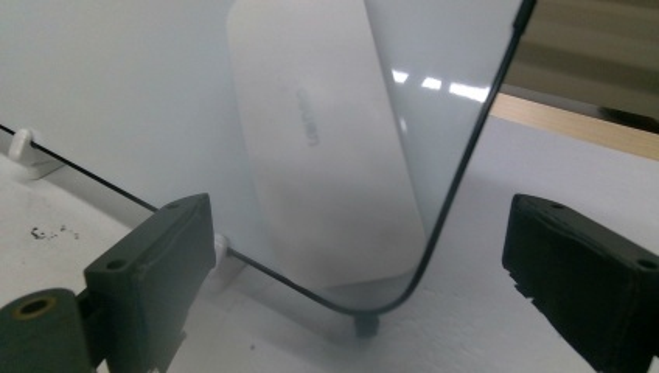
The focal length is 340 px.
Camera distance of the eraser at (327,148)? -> Approximately 6.2 inches.
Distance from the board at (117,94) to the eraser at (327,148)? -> Roughly 5.5 inches.
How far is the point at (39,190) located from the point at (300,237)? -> ~7.9 inches
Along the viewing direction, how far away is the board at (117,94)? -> Somewhere near 8.0 inches.
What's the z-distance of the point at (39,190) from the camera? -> I'd estimate 9.1 inches.
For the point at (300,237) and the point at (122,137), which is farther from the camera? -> Probably the point at (122,137).
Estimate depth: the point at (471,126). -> It's about 5.5 inches away.
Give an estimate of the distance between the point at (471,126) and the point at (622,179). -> My estimate is 9.0 inches.
